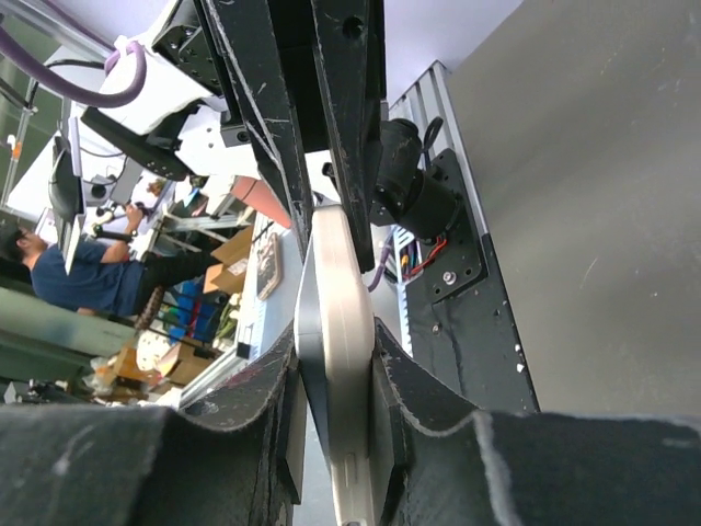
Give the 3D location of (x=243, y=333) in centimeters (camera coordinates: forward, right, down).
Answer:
(84.4, -21.0, 13.2)

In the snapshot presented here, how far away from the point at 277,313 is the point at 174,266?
231.3 centimetres

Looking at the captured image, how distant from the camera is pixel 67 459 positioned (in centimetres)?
3.1

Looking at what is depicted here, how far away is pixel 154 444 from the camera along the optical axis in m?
0.039

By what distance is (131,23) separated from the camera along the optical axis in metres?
0.610

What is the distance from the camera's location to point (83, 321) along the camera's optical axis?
14.251 feet

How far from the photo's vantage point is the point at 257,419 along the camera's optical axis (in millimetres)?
68

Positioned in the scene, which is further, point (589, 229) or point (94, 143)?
point (94, 143)

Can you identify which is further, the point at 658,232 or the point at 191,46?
the point at 658,232

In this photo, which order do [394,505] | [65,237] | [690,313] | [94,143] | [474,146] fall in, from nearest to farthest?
[394,505] → [690,313] → [474,146] → [65,237] → [94,143]

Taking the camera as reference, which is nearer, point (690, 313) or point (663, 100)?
point (690, 313)

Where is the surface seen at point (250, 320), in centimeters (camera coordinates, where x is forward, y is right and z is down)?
(84.7, -19.7, 10.6)

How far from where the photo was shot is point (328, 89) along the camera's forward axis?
0.475 ft

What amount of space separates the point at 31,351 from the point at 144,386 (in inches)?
54.17

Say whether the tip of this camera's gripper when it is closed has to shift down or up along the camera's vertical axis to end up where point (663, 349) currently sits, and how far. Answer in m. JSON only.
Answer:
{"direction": "down", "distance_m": 0.032}

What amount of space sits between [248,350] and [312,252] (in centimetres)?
70.1

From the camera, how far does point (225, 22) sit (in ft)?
0.454

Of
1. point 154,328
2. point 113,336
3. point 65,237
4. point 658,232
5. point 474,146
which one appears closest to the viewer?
point 658,232

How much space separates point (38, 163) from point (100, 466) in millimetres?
3941

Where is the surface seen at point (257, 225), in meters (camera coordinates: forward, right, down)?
(1.058, -0.227, -0.102)

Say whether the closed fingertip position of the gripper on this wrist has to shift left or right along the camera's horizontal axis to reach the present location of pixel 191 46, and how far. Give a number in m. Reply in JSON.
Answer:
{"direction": "left", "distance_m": 0.095}

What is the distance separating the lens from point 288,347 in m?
0.111

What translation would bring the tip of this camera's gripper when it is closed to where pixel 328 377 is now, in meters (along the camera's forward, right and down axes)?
(-0.039, -0.002, 0.008)

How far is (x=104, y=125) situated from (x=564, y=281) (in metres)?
0.457

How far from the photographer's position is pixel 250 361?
768 mm

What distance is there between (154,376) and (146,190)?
1.592 metres

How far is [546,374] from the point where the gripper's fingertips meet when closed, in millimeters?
239
